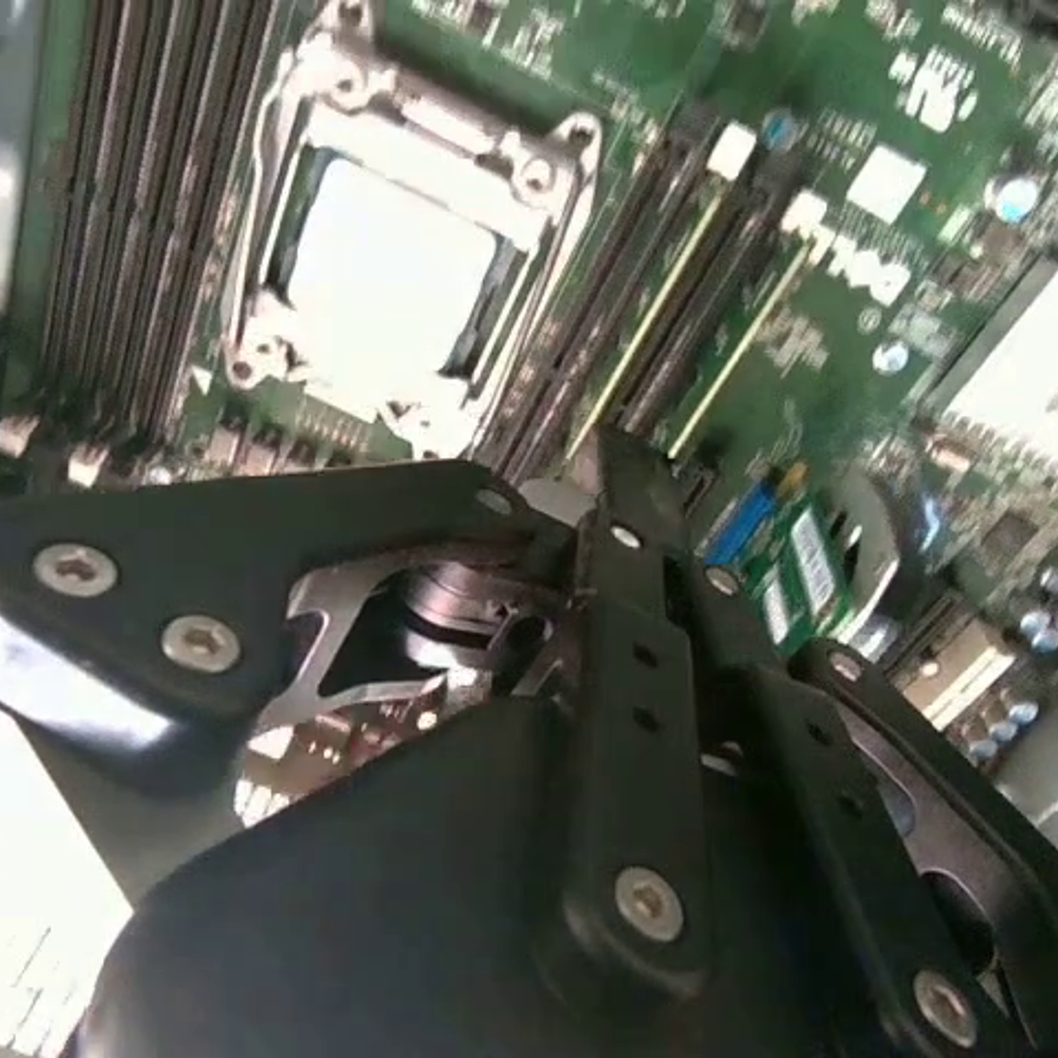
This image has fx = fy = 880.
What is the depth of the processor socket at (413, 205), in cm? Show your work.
True size ≈ 8.4 cm
Edge pixels: (330, 403), (458, 98)
Apparent size = √((458 − 330)² + (403 − 98)²) = 331 px
Distance from the camera = focal length × true size / apparent size = 880 × 8.4 / 331 = 22.3 cm
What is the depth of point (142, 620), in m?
0.073
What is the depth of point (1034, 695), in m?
0.270
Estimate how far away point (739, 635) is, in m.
0.122
